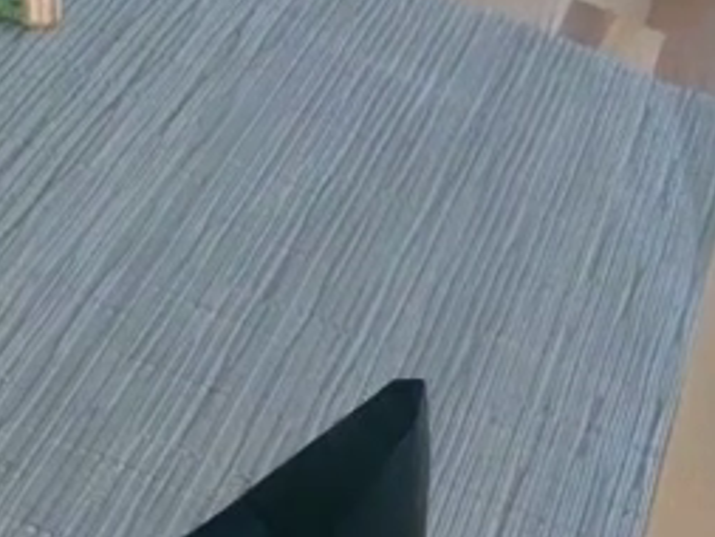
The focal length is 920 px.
Estimate depth: point (74, 315). Reply in plain English.
Answer:
The image puts point (74, 315) at a depth of 0.303 meters.
What depth does the camera see point (49, 462) at? Reply in plain English.
Answer:
The depth of point (49, 462) is 0.280 meters.
Which of point (405, 21) and point (244, 450) is the camera farther from? Reply in plain English.
Answer:
Of the pair point (405, 21) and point (244, 450), the one farther out is point (405, 21).
Distance from camera to point (453, 170): does it exceed 0.2 meters? (yes/no)
Answer:
Yes.
Could you work out the distance between point (199, 473) and point (74, 315)? Reply in plain English.
Answer:
The distance from point (199, 473) to point (74, 315) is 0.066 meters.
Can you tell how far point (566, 281) is from the camera? Reply in plain English.
Answer:
The camera sees point (566, 281) at a depth of 0.322 meters.
